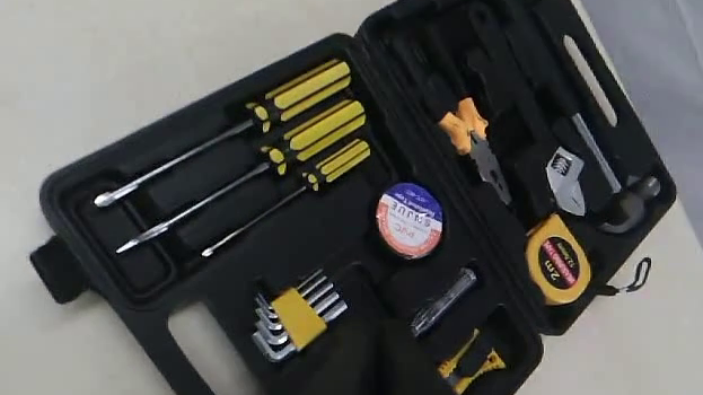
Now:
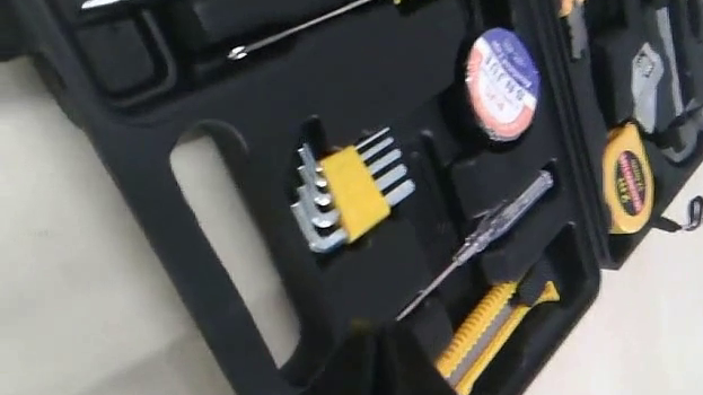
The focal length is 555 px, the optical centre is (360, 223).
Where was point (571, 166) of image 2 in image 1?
[490, 262]
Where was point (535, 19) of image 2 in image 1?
[431, 168]
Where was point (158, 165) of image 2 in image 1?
[162, 328]
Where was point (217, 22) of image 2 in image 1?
[193, 238]
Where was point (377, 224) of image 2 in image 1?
[318, 335]
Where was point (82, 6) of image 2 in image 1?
[117, 251]
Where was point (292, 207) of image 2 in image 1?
[253, 335]
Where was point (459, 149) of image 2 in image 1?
[389, 268]
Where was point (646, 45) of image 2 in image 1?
[559, 149]
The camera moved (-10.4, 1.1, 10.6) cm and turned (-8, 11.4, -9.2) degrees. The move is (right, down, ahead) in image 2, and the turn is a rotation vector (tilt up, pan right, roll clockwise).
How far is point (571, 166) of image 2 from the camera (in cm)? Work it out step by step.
In image 1: (490, 262)
Lens distortion: small
Without the rotation = (490, 262) rotated by (8, -11.4, 9.2) degrees = (376, 195)
Parallax in x = 376 - 571 = -195 px
Pixels from centre = 376 - 360 = 16 px
Depth = (focal length * move right - pixels from centre * move ahead) / parallax = (555 * (-10.4) - 16 * 10.6) / (-195) = (-5772 - 169.6) / (-195) = -5941.6 / (-195) = 30.5 cm
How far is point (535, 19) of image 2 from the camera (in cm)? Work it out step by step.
In image 1: (431, 168)
Lens distortion: small
Without the rotation = (431, 168) rotated by (8, -11.4, 9.2) degrees = (335, 92)
Parallax in x = 335 - 535 = -200 px
Pixels from centre = 335 - 360 = -25 px
Depth = (focal length * move right - pixels from centre * move ahead) / parallax = (555 * (-10.4) - (-25) * 10.6) / (-200) = (-5772 - (-265)) / (-200) = -5507 / (-200) = 27.5 cm
